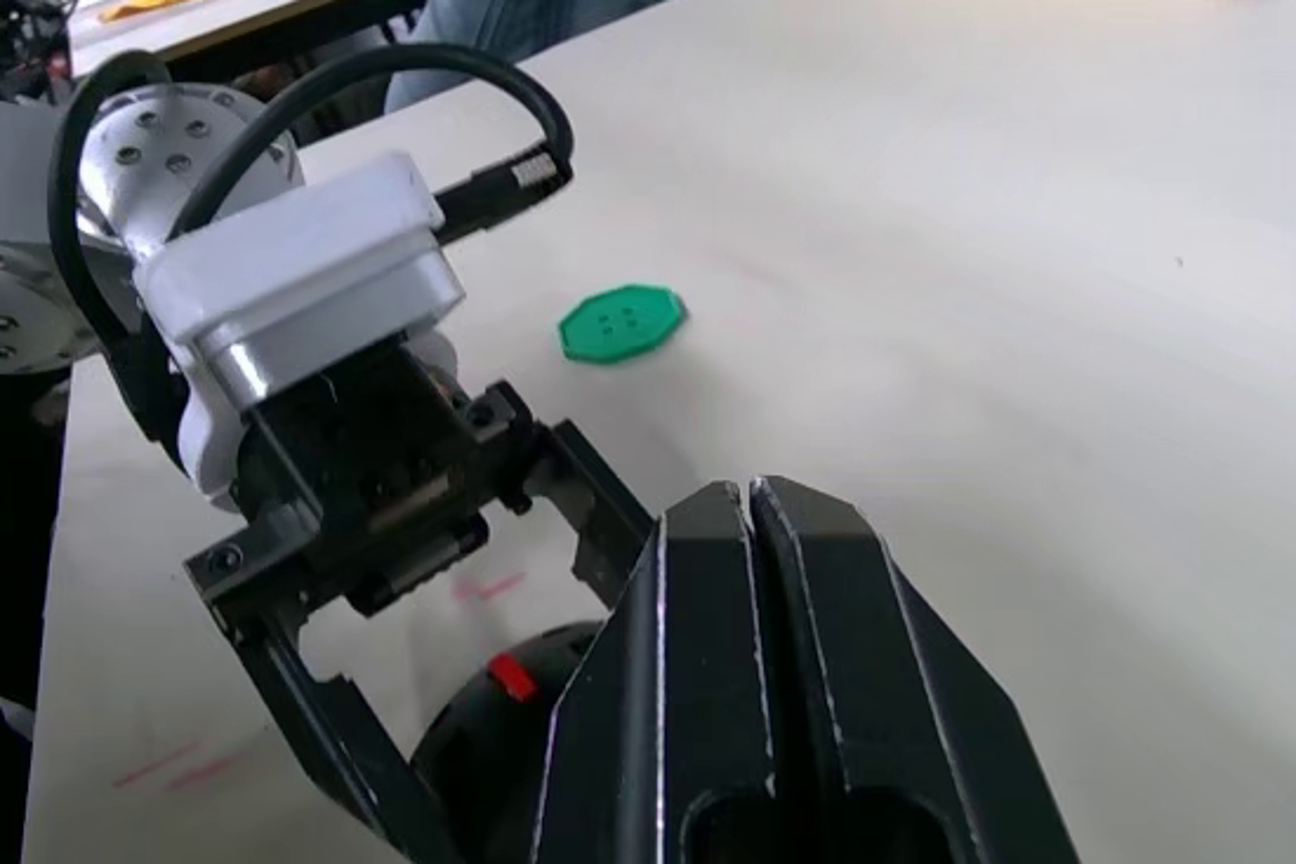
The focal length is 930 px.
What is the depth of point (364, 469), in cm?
18.1
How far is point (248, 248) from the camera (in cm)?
14.3
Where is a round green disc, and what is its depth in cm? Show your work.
Pixel: (620, 323)
Endpoints: (562, 341), (682, 305)
Apparent size = sqrt((682 - 562)**2 + (341 - 305)**2) = 125 px
Physical size ~ 4.9 cm
Depth = focal length * physical size / apparent size = 930 * 4.9 / 125 = 36.5 cm
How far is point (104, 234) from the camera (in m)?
0.217
